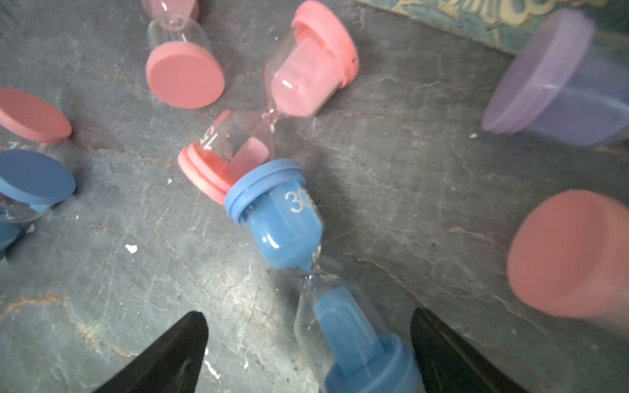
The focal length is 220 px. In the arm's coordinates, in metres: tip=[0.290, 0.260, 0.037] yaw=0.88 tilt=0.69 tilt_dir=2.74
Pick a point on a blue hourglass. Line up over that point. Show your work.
Blue hourglass: pixel (283, 221)
Where the gripper would land: (321, 304)
Error right in the picture ≈ -0.011 m
Error up in the picture ≈ 0.040 m
Picture right, in the arm's axes = (cos(yaw), sin(yaw)) = (cos(0.88), sin(0.88)) = (0.637, 0.771)
Picture up, in the arm's axes = (-sin(yaw), cos(yaw)) = (-0.771, 0.637)
Move = error right × picture right + error up × picture up = -0.011 × (0.637, 0.771) + 0.040 × (-0.771, 0.637) = (-0.038, 0.017) m
Target = tip + move = (0.290, 0.260) + (-0.038, 0.017) = (0.252, 0.277) m
Length of the move = √((-0.038)² + 0.017²) = 0.042 m
Lined up already (within 0.02 m)? 0.042 ≥ 0.02, so no
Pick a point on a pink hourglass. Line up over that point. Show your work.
Pink hourglass: pixel (299, 75)
Where the gripper would land: (321, 304)
Error right in the picture ≈ -0.006 m
Error up in the picture ≈ 0.112 m
Picture right, in the arm's axes = (cos(yaw), sin(yaw)) = (cos(0.88), sin(0.88)) = (0.637, 0.771)
Picture up, in the arm's axes = (-sin(yaw), cos(yaw)) = (-0.771, 0.637)
Move = error right × picture right + error up × picture up = -0.006 × (0.637, 0.771) + 0.112 × (-0.771, 0.637) = (-0.090, 0.067) m
Target = tip + move = (0.290, 0.260) + (-0.090, 0.067) = (0.200, 0.327) m
Length of the move = √((-0.090)² + 0.067²) = 0.112 m
Lined up already (within 0.02 m)? 0.112 ≥ 0.02, so no
